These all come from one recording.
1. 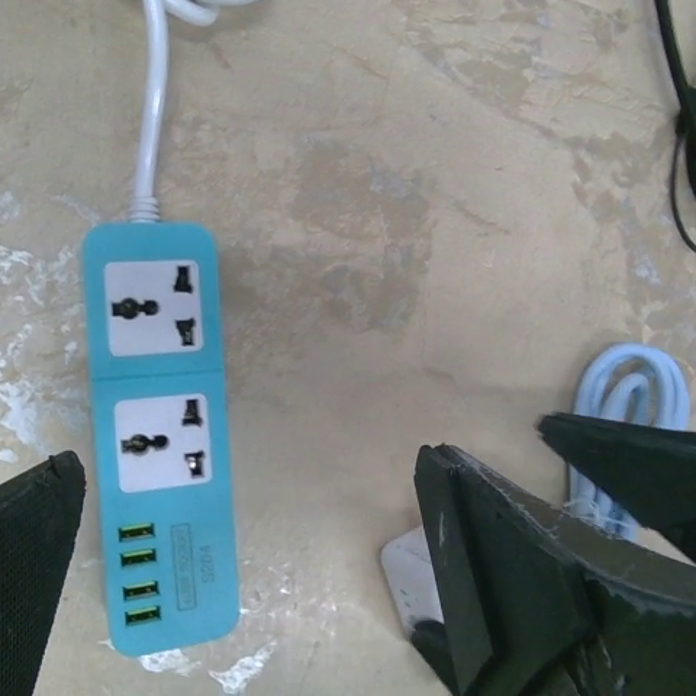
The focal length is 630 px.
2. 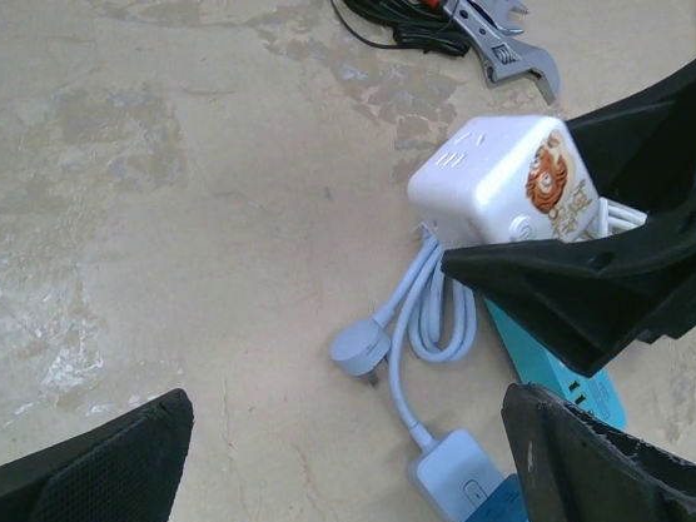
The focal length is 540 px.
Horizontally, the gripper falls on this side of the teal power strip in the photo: left
